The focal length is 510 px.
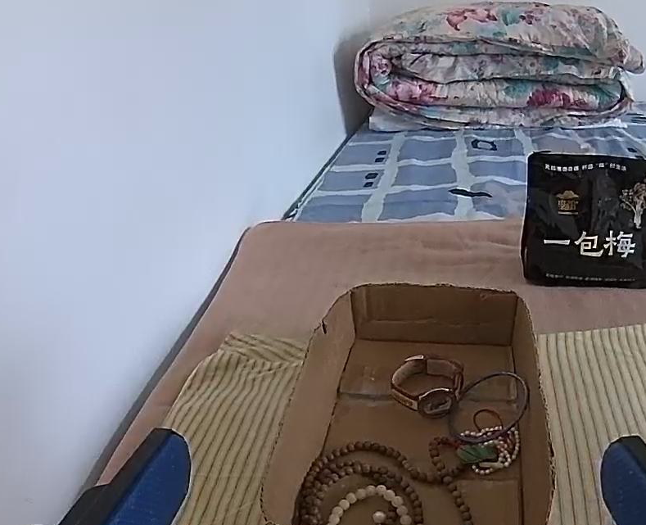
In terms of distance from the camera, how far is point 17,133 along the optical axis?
0.341m

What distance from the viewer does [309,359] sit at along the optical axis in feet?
1.296

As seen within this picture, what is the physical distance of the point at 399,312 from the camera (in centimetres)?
47.1

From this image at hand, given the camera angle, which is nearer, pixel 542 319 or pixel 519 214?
pixel 542 319

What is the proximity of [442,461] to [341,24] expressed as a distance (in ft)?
3.917

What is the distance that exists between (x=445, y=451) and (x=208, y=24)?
58.9 cm

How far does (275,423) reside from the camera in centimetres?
40.9

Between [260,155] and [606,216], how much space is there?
1.722 feet

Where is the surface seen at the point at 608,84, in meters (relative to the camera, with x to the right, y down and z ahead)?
(0.708, -0.468, 1.081)

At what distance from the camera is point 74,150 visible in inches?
16.05

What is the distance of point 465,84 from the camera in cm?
117.3

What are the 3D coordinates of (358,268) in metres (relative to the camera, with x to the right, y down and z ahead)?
(0.044, 0.007, 0.636)

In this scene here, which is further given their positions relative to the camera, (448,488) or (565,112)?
(565,112)

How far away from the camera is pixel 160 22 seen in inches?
20.27

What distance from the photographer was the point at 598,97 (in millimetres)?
1106

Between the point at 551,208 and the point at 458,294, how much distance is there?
0.168 m

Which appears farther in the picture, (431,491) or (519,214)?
(519,214)

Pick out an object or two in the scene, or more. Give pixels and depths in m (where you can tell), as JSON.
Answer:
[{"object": "brown-strapped watch", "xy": [426, 388], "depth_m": 0.411}, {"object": "shallow cardboard box", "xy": [540, 400], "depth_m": 0.314}, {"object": "dark thin bangle", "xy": [491, 396]}, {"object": "folded floral quilt", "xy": [495, 61], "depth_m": 1.132}, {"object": "pale bead bracelet", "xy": [372, 511]}, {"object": "black snack bag", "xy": [622, 228], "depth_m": 0.494}]
